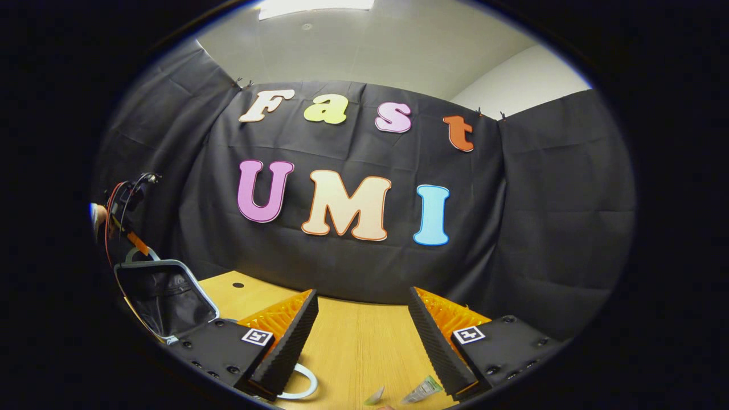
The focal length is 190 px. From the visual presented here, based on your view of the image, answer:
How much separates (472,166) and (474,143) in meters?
0.190

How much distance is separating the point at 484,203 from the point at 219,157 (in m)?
1.463

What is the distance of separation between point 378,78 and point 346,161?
2.078 m

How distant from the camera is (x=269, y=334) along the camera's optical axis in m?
0.068

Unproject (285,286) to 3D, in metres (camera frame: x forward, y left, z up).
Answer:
(0.724, 0.370, -0.409)

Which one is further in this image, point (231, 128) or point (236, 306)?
point (231, 128)

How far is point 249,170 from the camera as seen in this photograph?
721 mm

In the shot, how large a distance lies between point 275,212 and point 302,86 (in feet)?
2.933

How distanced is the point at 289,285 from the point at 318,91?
1207 millimetres

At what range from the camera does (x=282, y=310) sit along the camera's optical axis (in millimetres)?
107

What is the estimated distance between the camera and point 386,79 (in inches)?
73.60

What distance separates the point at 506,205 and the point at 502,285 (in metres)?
0.532

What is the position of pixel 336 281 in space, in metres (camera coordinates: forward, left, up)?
(0.739, 0.124, -0.360)

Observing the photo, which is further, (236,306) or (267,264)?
(267,264)

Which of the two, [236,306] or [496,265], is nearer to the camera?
[236,306]

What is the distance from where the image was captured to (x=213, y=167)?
702mm

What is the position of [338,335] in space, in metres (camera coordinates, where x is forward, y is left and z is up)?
(0.465, 0.086, -0.472)

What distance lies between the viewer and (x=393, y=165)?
82.6 cm

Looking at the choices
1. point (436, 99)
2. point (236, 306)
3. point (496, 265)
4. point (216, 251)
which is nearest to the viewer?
point (236, 306)

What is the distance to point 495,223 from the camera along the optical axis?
2.771 ft

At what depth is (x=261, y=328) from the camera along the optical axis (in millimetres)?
76

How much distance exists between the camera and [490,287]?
79.5cm

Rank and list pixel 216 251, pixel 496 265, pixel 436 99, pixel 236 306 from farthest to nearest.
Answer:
pixel 436 99 → pixel 496 265 → pixel 216 251 → pixel 236 306
